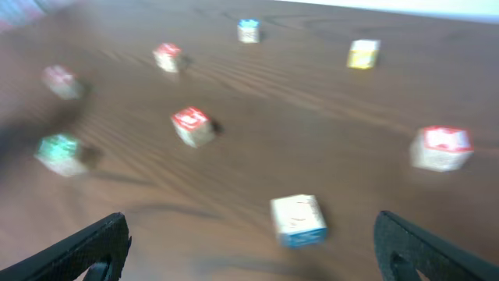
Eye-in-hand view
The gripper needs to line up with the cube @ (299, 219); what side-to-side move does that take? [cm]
right by 4.1 centimetres

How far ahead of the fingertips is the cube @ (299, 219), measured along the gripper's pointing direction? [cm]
~8.5 centimetres

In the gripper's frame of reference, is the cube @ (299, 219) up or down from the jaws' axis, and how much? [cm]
down by 7.1 centimetres

